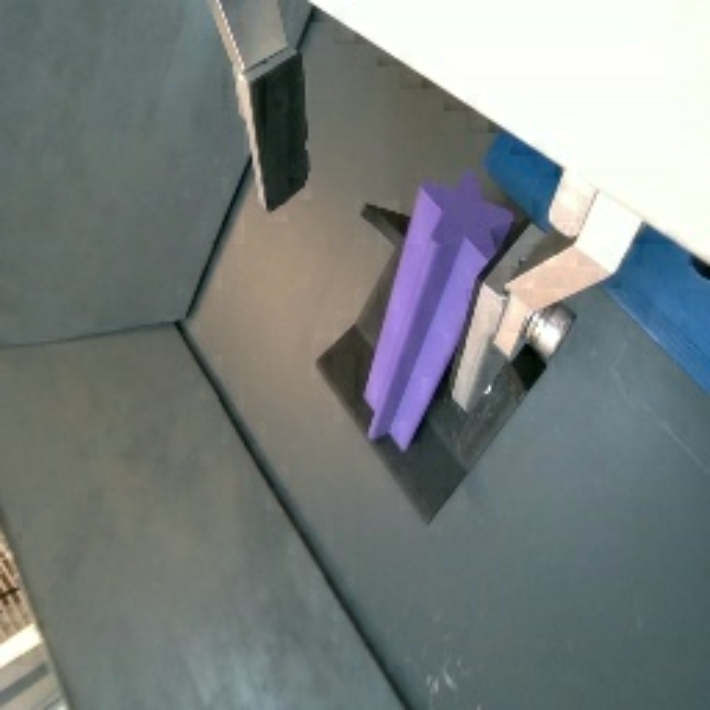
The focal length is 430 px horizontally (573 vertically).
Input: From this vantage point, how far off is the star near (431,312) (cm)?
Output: The camera is 21 cm from the star near (431,312).
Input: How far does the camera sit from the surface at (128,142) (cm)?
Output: It's about 37 cm away.
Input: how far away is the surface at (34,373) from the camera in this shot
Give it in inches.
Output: 17 in, roughly.
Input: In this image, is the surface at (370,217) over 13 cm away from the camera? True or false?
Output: True
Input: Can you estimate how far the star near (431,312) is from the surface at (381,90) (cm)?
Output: 17 cm
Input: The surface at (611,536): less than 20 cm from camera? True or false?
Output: False
